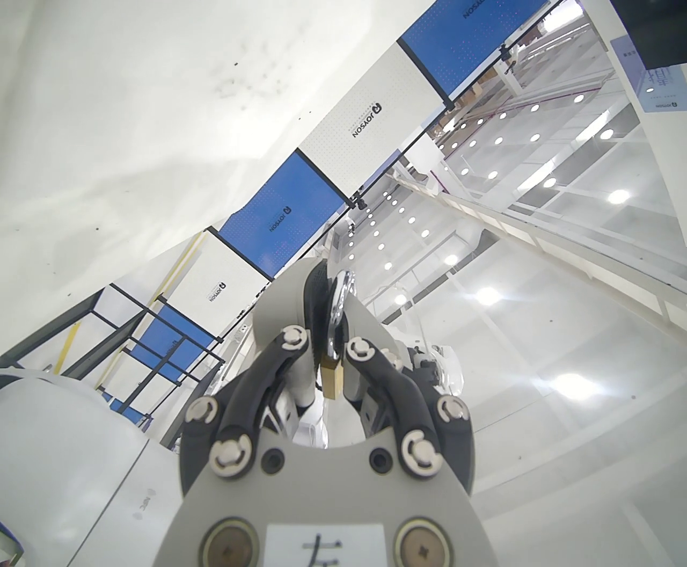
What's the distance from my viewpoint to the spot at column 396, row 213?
892.0 centimetres.
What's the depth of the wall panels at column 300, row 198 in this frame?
304.2 centimetres.
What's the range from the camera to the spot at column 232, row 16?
11.4 centimetres.
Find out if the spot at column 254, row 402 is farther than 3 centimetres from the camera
Yes.
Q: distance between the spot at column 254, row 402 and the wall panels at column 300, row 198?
317.1 centimetres.
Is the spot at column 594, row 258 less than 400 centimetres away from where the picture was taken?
No.
